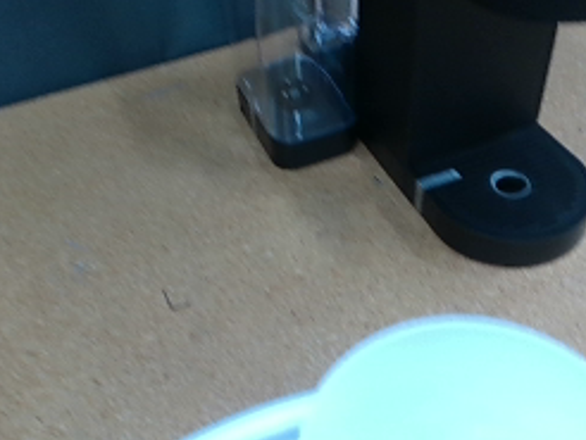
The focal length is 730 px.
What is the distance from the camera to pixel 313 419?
0.508 feet

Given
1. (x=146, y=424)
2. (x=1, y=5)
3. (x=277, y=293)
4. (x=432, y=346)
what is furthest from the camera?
(x=1, y=5)

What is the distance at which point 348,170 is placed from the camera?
600 millimetres

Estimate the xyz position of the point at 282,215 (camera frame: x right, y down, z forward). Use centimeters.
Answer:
(-0.8, -0.4, 56.7)

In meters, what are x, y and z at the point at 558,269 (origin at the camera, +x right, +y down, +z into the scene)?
(0.186, 0.035, 0.512)

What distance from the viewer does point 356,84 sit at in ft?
1.92

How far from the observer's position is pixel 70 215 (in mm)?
582

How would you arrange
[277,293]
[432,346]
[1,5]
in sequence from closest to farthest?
[432,346] < [277,293] < [1,5]

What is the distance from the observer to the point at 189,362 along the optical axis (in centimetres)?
47.5

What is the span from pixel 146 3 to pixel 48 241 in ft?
0.88

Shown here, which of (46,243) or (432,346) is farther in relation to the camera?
(46,243)

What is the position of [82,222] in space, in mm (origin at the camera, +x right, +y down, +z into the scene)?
(-165, 2, 576)

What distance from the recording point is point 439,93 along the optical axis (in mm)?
518

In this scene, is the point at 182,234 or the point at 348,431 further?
the point at 182,234

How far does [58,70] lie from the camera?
708 mm

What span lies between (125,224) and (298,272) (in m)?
0.15

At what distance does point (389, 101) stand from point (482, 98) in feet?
0.22

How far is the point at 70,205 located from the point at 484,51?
0.34 metres

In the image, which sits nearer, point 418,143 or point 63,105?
point 418,143

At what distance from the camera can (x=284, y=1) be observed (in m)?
0.50

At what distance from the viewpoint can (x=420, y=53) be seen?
48.6cm

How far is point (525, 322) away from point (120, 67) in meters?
0.47

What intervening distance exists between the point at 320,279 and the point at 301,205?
0.256 feet
